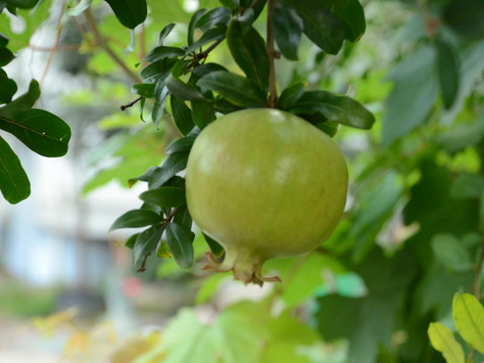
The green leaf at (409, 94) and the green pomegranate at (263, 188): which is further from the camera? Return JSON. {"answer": "green leaf"}
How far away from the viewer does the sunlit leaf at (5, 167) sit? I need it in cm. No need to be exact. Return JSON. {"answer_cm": 44}
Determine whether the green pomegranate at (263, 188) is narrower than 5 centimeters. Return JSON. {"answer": false}
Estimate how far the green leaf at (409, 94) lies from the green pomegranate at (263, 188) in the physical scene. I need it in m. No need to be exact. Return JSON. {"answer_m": 0.43}
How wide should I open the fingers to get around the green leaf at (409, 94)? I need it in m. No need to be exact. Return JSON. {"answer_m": 0.05}
